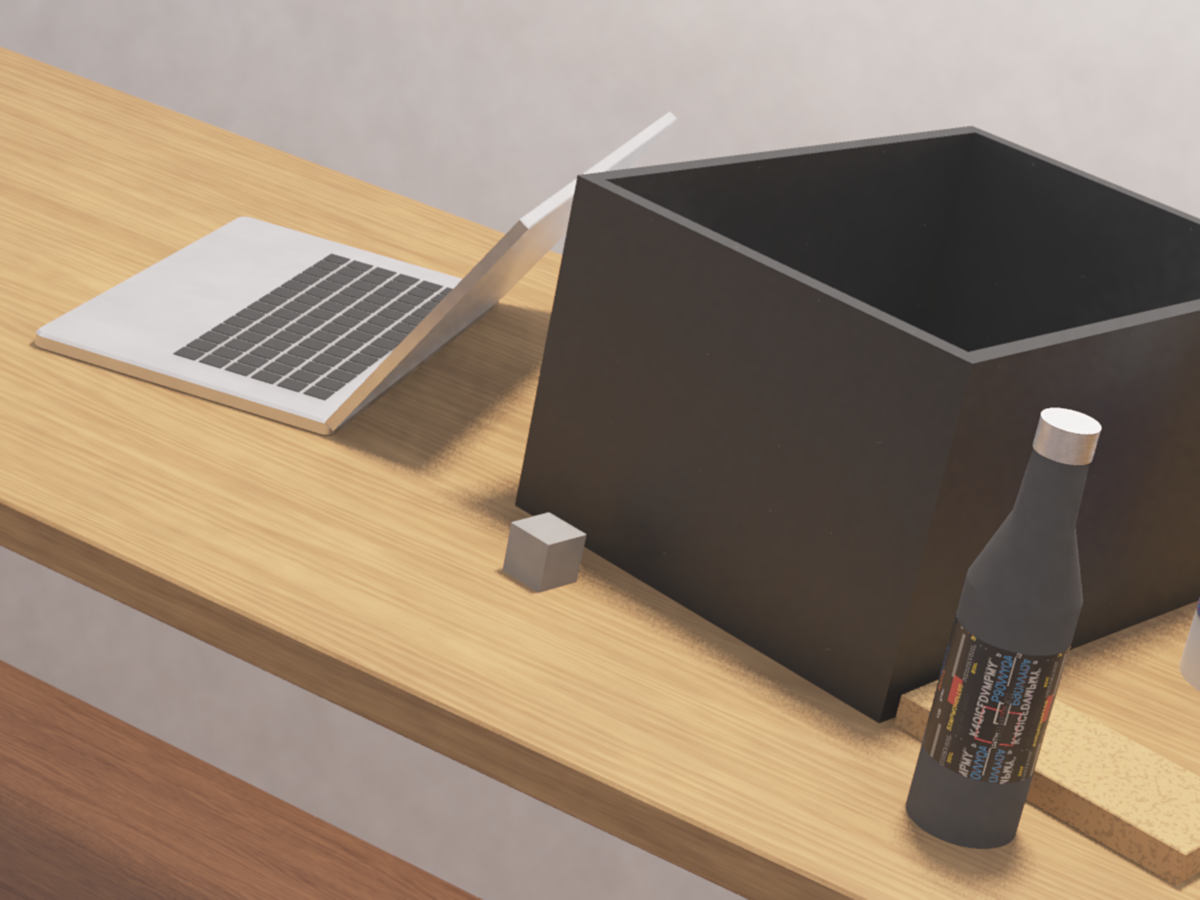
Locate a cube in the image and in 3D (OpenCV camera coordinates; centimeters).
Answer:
(544, 552), at (-3.2, 6.0, 151.3)

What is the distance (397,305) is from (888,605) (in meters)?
0.574

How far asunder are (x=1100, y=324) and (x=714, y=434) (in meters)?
0.228

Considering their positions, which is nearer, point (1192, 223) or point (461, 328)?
point (1192, 223)

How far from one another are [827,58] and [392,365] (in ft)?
2.684

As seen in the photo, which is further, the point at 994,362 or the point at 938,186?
the point at 938,186

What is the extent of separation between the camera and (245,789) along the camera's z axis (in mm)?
2888

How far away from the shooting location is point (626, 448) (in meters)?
1.552

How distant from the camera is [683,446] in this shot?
1.520 m

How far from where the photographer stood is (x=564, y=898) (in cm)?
271.8

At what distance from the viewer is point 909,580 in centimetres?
141.8

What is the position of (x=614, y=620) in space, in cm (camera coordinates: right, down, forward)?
(0.8, 9.9, 150.7)

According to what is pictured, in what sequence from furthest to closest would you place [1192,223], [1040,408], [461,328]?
[461,328]
[1192,223]
[1040,408]

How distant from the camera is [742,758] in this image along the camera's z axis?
54.52 inches

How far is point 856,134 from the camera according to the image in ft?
7.633

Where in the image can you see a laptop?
(301, 313)

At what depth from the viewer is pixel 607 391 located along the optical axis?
1556 mm

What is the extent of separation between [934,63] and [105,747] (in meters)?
1.261

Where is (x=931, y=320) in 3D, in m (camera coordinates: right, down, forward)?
(0.239, -0.093, 1.864)
